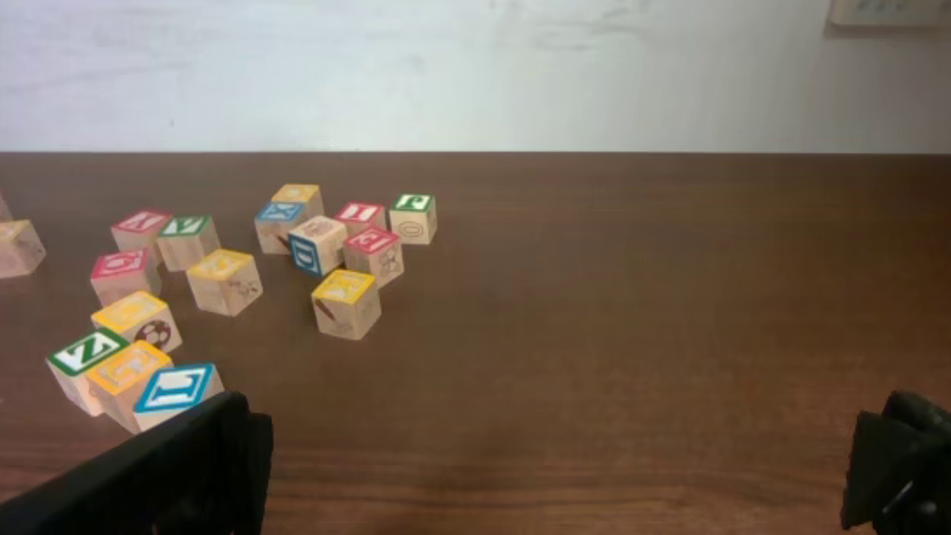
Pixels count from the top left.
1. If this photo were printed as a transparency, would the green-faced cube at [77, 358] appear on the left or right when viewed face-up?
left
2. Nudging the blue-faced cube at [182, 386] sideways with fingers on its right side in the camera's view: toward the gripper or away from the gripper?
away from the gripper
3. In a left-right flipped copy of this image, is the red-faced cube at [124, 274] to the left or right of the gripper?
right
